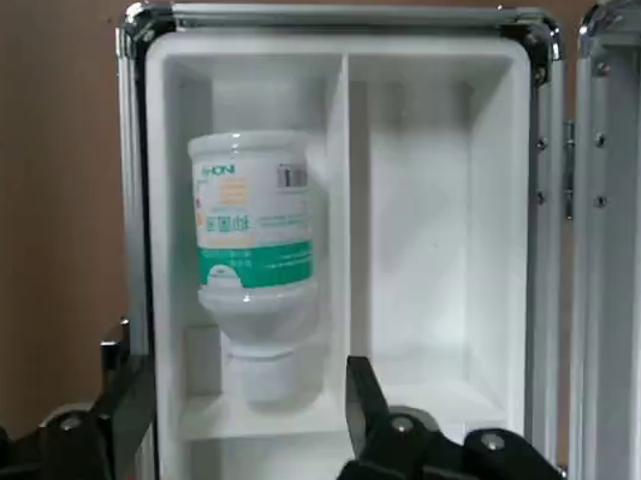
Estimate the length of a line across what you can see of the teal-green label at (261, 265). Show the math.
True size ≈ 4.1 cm
Endpoints: (199, 269), (312, 262)
Size in the image = √((312 - 199)² + (269 - 262)²) = 113 px
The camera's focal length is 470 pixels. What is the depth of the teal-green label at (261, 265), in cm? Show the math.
Depth = focal length × true size / size in the image = 470 × 4.1 / 113 = 17.1 cm
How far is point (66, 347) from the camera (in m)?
0.278
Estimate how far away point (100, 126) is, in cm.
27.2
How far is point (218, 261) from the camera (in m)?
0.163
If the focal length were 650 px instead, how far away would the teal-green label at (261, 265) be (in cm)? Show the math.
Depth = focal length × true size / size in the image = 650 × 4.1 / 113 = 23.6 cm
